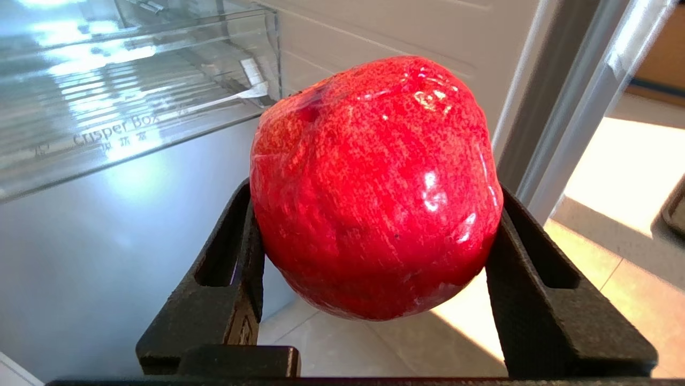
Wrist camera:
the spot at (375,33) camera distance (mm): 390
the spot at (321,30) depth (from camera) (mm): 451
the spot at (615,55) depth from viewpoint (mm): 251
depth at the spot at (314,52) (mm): 479
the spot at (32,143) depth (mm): 494
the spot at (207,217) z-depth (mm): 764
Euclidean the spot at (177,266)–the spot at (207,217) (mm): 135
